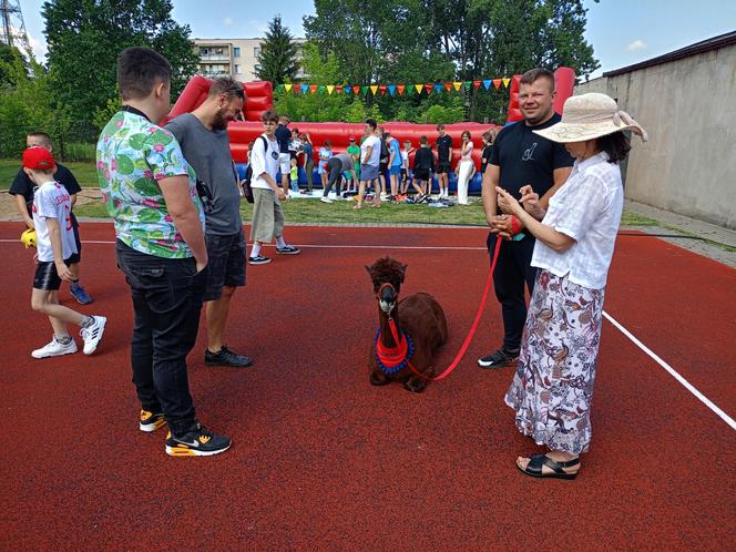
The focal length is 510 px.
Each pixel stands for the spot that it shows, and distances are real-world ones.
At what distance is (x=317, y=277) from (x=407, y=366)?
359 centimetres

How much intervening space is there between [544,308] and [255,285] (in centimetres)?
470

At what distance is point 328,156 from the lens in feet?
53.3

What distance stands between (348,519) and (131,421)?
1.79 meters

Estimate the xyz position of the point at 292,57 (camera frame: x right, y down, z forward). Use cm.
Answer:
(-784, -2261, 5216)

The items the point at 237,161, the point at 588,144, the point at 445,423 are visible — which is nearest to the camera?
the point at 588,144

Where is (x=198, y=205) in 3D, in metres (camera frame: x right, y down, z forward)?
(-1.02, -0.42, 3.04)

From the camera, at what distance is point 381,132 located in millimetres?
14562

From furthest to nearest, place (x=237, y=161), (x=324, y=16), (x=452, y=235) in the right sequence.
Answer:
(x=324, y=16) → (x=237, y=161) → (x=452, y=235)

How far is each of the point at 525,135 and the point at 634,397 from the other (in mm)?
2193

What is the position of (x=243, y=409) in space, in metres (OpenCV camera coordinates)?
(-0.91, 0.98, 3.70)

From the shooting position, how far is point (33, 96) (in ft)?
91.6

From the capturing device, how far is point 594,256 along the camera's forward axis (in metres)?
2.61

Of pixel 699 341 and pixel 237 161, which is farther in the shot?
pixel 237 161

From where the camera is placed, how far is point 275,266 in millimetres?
7805

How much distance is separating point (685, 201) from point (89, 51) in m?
40.3

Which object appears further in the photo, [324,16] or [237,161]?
[324,16]

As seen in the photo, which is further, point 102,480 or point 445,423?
point 445,423

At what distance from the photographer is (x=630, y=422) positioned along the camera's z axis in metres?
3.58

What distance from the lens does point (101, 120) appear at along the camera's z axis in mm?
30391

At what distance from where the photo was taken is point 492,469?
3049mm

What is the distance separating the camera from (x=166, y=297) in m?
2.75

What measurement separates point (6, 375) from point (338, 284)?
12.6 ft
